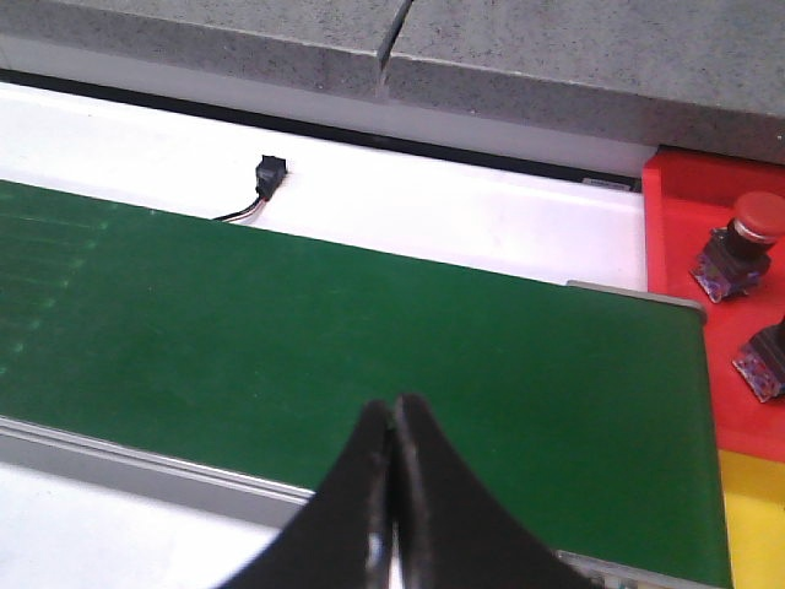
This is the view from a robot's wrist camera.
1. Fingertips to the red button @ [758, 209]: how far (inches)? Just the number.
14.3
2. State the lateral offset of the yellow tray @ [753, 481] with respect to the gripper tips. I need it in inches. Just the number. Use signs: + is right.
7.8
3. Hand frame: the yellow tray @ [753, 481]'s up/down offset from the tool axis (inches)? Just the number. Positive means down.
6.0
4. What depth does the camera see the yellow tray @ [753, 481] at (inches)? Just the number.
13.4
